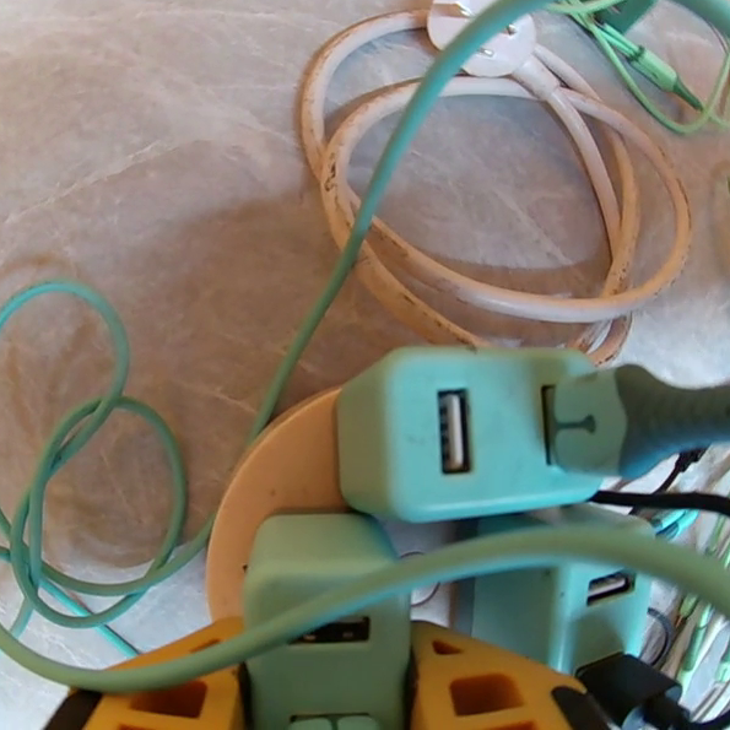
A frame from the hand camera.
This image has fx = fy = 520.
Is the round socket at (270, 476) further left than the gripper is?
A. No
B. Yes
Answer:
B
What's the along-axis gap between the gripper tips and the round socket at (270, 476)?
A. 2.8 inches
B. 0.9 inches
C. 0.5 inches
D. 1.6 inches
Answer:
B
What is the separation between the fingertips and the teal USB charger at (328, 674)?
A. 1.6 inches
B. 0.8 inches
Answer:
B
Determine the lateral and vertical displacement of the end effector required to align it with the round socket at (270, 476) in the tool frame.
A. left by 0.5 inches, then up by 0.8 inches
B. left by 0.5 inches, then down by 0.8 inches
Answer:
A
